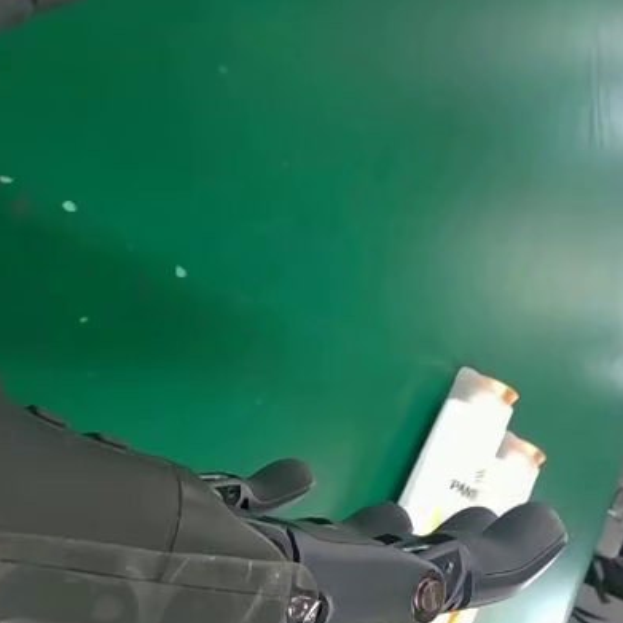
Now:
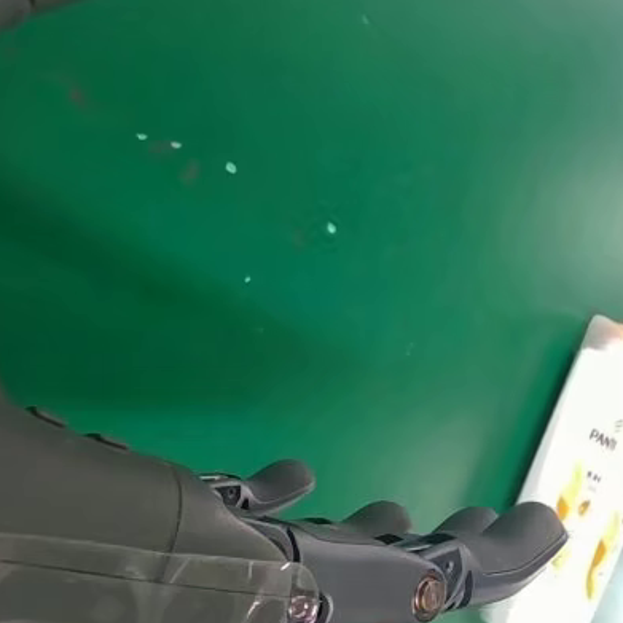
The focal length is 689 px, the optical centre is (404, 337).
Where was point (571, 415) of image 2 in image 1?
[432, 465]
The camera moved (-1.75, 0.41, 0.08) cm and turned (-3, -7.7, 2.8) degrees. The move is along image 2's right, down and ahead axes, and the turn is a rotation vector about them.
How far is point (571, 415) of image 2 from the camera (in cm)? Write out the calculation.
Same point in image 1: (432, 465)
Lens distortion: small
Without the rotation = (432, 465) rotated by (3, 7.7, -2.8) degrees = (531, 426)
Disparity in x = 531 - 571 = -40 px
Pixels from centre = 531 - 404 = 127 px
Depth = (focal length * move right - pixels from centre * move ahead) / disparity = (689 * (-1.75) - 127 * 0.08) / (-40) = (-1205.75 - 10.16) / (-40) = -1215.91 / (-40) = 30.4 cm
